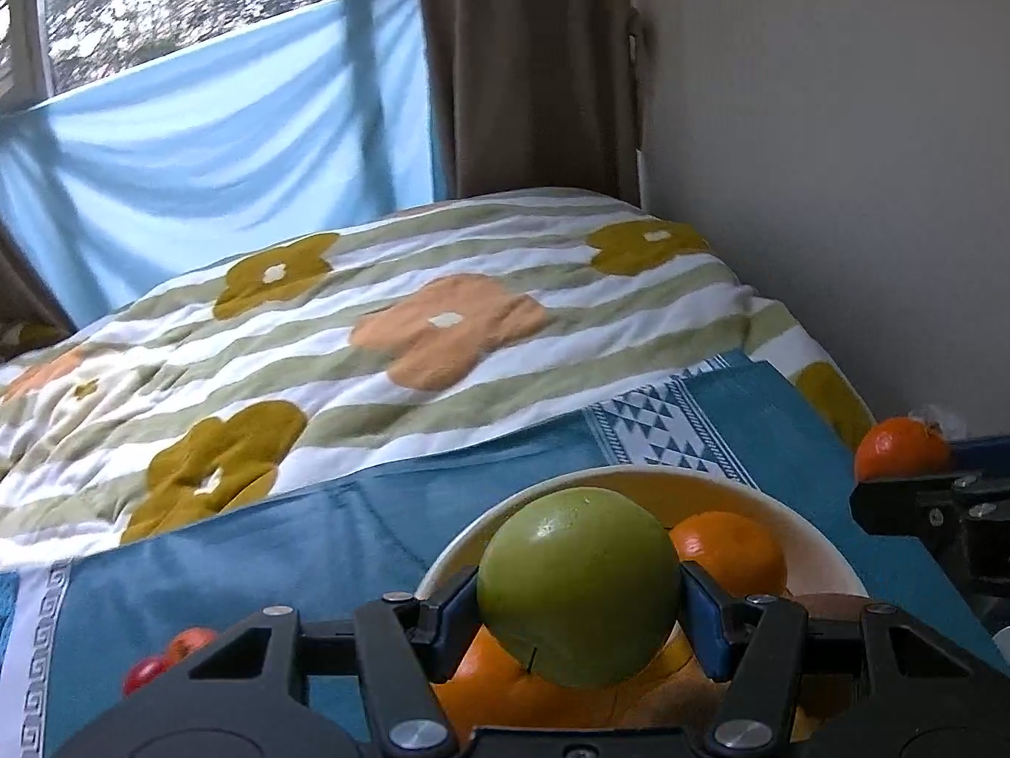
Which of the green apple or the orange at (732, 547) could a straight wire from the camera reach only using the longer length?
the orange
If a vertical line swept across the image from left to right, which would it hit last: the orange at (732, 547) or the green apple?
the orange
For someone facing the camera, would it be right to tell them the orange at (732, 547) is on their left compared to the green apple?
yes
Suppose the orange at (732, 547) and the green apple were aligned directly in front of the lens, one behind the other. Which would be hidden, the orange at (732, 547) or the green apple?
the orange
